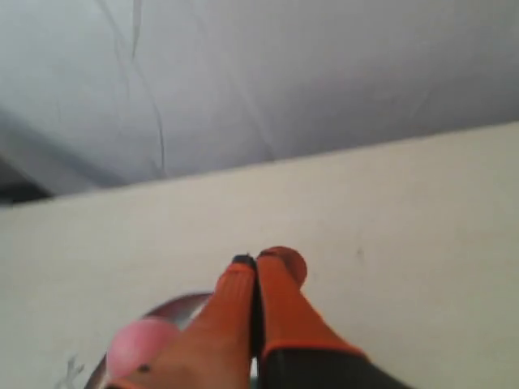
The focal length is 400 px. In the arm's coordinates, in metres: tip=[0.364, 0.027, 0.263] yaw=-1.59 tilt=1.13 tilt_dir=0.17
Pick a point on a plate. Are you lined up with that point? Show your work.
Plate: at (174, 308)
Spot straight below the gripper: below the picture
Gap right in the picture ≈ -0.215 m
Gap up in the picture ≈ 0.151 m
Picture right, in the arm's axes = (cos(yaw), sin(yaw)) = (cos(-1.59), sin(-1.59)) = (-0.019, -1.000)
Picture up, in the arm's axes = (-sin(yaw), cos(yaw)) = (1.000, -0.019)
Move = gap right × picture right + gap up × picture up = -0.215 × (-0.019, -1.000) + 0.151 × (1.000, -0.019) = (0.155, 0.212) m
Goal = tip + move = (0.364, 0.027) + (0.155, 0.212) = (0.519, 0.239) m
Length of the move = √(0.155² + 0.212²) = 0.263 m
Lined up (within 0.02 m)? 0.263 ≥ 0.02, so no
